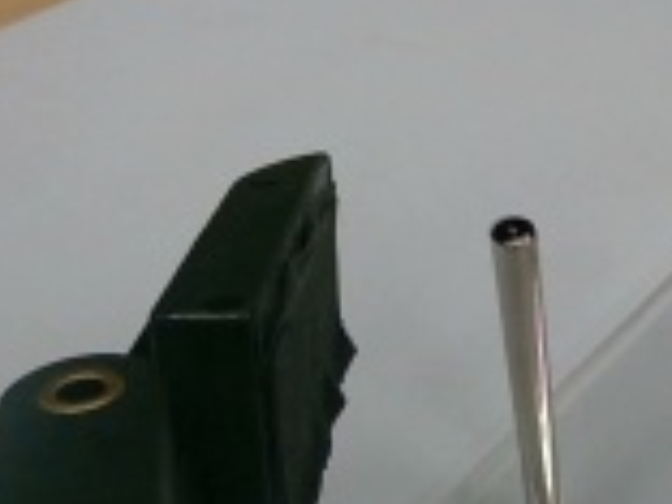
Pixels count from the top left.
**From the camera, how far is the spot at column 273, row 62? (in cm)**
23.4

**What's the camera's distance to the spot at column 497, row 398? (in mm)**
177

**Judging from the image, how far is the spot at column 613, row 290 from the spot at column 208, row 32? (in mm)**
119

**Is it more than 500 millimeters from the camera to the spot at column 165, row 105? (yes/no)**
no

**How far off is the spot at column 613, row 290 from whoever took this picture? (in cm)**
19.3

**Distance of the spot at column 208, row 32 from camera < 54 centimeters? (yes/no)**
yes

